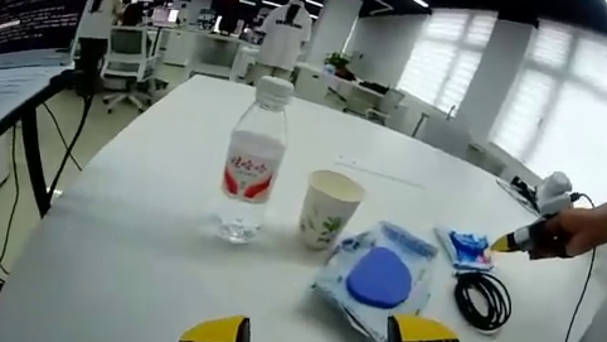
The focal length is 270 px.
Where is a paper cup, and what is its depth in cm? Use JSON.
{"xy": [328, 210], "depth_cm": 29.4}
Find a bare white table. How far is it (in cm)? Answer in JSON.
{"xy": [134, 266], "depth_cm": 20.6}
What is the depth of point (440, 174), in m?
0.901
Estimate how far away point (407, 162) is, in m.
0.859
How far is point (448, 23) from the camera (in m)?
3.343
